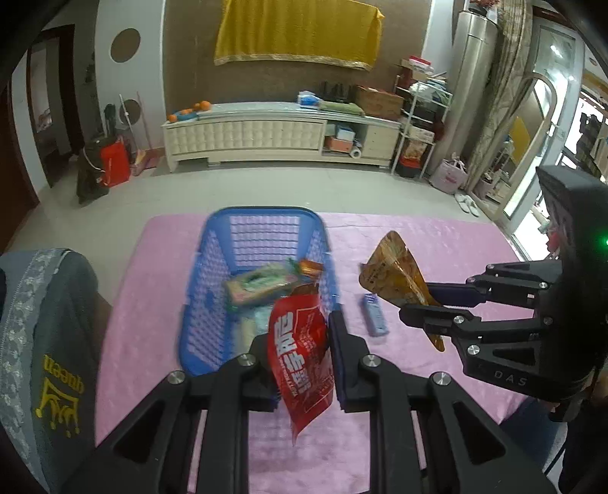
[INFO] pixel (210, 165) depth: 55.9 inches
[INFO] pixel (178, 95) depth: 48.1 inches
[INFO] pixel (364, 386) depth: 2.6 inches
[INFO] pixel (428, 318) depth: 5.1 inches
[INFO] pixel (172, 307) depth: 13.1 inches
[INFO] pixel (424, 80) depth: 45.5 inches
